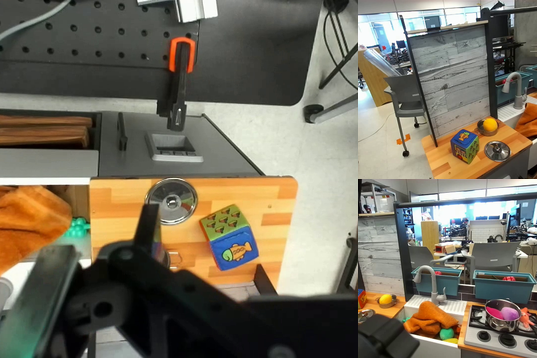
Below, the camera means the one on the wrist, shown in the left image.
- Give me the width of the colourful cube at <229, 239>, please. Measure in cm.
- Approx. 7.8 centimeters.
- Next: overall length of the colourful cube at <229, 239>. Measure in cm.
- Approx. 11.0 centimeters.
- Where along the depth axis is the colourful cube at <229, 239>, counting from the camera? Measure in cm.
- Approx. 62.8 centimeters.
